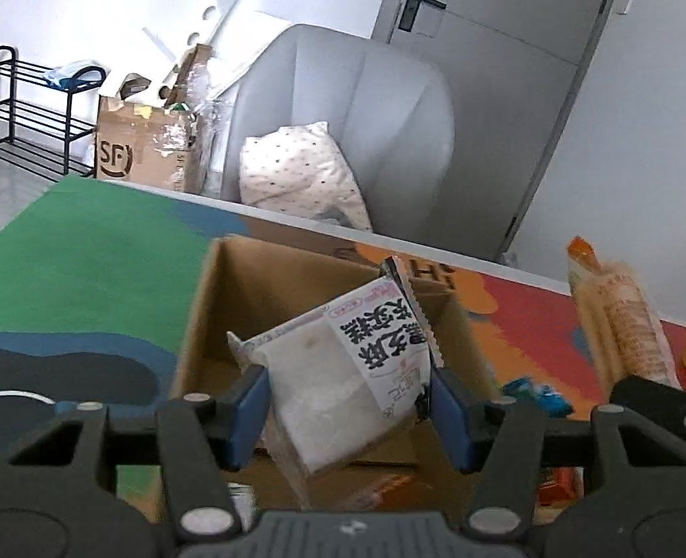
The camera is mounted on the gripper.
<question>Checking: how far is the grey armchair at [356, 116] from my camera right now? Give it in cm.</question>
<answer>102.2 centimetres.</answer>
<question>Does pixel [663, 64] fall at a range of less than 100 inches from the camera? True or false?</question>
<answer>true</answer>
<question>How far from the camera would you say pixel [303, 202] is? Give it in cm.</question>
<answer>It's 96.3 centimetres away.</answer>
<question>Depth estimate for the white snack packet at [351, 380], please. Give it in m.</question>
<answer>About 0.143 metres.</answer>
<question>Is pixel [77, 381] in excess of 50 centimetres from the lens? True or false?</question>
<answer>false</answer>
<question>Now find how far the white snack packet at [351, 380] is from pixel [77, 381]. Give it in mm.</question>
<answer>My estimate is 224 millimetres.</answer>
